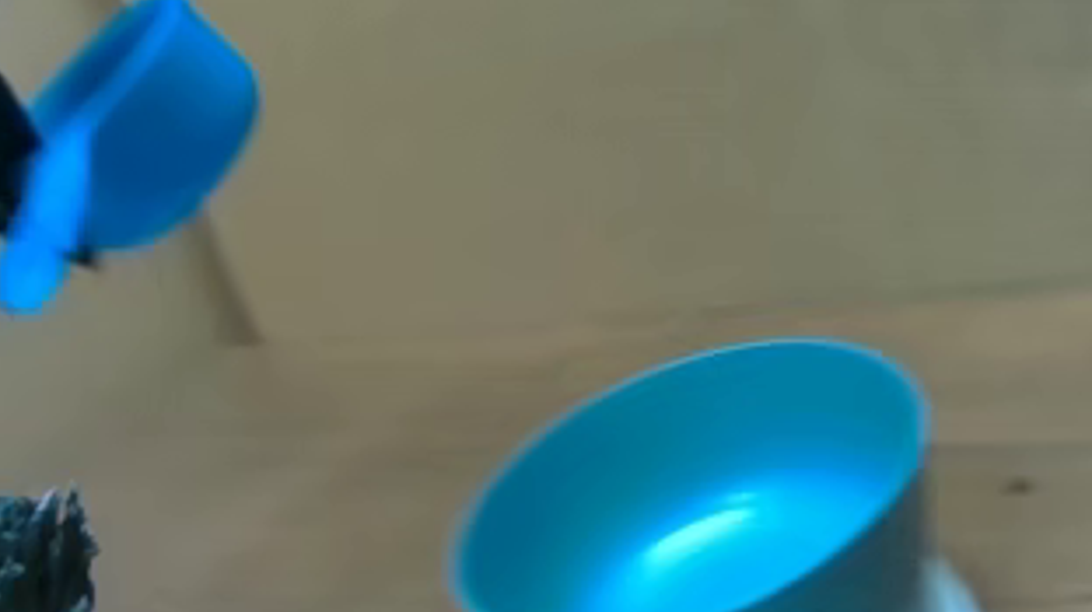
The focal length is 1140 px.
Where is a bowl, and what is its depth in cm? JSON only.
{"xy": [694, 533], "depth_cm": 44.6}
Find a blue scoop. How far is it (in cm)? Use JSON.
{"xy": [148, 110], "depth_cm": 34.8}
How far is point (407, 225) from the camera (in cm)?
90.4
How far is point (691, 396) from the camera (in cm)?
45.8
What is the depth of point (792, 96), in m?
0.691
